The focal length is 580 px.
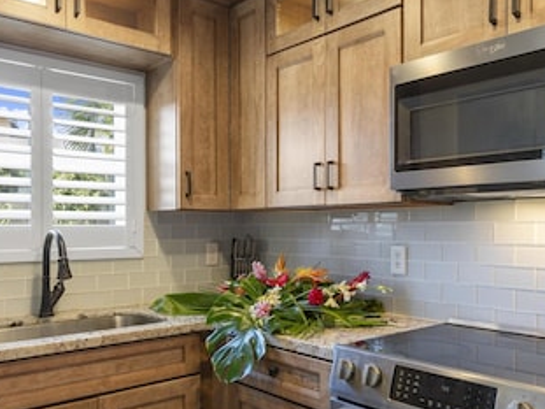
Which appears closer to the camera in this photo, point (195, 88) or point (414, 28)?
point (414, 28)

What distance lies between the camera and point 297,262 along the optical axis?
9.54 feet

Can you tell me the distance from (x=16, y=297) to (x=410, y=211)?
1709 millimetres

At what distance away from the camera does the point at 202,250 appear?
122 inches

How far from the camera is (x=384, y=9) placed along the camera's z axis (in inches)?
81.7

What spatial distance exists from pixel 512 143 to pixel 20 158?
78.2 inches

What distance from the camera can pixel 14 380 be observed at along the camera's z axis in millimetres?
1911

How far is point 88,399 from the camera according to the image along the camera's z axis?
206 cm

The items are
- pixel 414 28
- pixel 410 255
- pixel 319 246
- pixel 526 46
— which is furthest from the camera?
pixel 319 246

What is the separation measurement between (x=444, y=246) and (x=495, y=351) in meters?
0.61

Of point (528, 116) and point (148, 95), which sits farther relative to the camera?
point (148, 95)

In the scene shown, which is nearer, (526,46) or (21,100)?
(526,46)

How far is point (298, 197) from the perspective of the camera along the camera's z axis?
243cm

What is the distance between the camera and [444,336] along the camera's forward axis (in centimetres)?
194

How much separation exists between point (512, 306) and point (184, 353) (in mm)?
1263

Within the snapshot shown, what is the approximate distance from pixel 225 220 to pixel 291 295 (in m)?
1.06

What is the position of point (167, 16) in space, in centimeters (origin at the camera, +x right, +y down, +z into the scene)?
(-47, -84, 265)

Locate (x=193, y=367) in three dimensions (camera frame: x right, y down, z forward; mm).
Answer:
(-311, 654, 2324)

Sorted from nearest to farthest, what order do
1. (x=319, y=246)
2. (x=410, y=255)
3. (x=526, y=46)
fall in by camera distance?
(x=526, y=46) < (x=410, y=255) < (x=319, y=246)

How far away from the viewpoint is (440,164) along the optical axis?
5.97 feet

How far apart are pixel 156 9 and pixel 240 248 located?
49.8 inches

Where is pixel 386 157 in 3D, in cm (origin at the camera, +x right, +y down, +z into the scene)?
(41, -17, 206)

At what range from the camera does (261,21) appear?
266 centimetres
